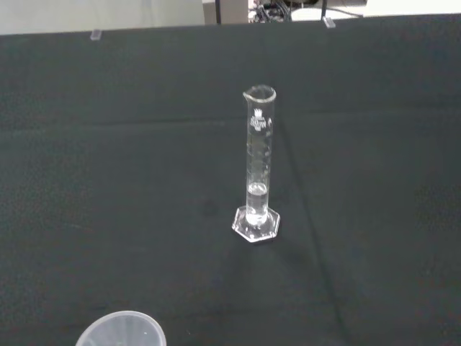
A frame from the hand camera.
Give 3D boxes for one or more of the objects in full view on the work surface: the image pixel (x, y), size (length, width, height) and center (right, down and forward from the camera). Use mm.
glass graduated cylinder: [260, 132]; [26, 8, 175]; [31, 10, 495] mm

